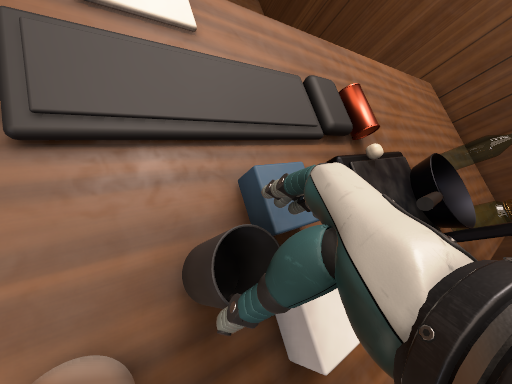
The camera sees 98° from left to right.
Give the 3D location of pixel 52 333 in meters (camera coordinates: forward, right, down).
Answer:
(0.175, -0.160, 0.112)

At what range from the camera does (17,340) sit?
0.165 metres

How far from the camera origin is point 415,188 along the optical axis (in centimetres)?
49.4

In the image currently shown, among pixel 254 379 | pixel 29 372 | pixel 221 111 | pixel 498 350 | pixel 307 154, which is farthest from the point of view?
pixel 307 154

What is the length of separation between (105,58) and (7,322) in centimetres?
26.2

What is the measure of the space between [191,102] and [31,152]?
170 millimetres

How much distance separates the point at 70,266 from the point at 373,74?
0.909m

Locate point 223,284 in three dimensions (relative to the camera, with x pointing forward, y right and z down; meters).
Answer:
(0.255, -0.037, 0.106)

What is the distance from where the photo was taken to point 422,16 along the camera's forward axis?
1.116 m

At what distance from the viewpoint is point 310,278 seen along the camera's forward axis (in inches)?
3.75

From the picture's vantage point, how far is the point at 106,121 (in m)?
0.234

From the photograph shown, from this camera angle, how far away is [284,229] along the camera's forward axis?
266 millimetres

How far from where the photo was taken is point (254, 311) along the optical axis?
125mm

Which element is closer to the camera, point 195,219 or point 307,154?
point 195,219

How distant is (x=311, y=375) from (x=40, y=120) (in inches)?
15.77

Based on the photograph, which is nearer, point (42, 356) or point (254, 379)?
point (42, 356)

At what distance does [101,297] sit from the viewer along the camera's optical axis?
0.649ft

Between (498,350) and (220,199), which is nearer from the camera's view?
(498,350)

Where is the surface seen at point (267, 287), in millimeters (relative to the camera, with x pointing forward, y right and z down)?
(115, 6, 49)

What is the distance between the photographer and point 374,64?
2.583ft

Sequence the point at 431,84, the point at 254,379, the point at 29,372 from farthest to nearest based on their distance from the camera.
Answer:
the point at 431,84 → the point at 254,379 → the point at 29,372

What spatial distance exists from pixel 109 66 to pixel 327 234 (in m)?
0.295

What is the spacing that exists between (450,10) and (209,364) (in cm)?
160.7
